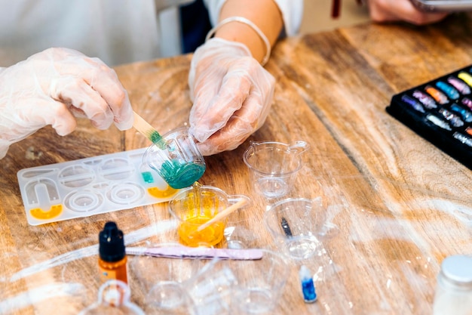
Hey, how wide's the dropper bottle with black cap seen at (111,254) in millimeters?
18

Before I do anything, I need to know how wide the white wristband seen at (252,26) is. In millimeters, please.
55

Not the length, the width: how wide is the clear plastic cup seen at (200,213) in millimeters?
47

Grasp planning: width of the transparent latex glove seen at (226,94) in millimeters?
92

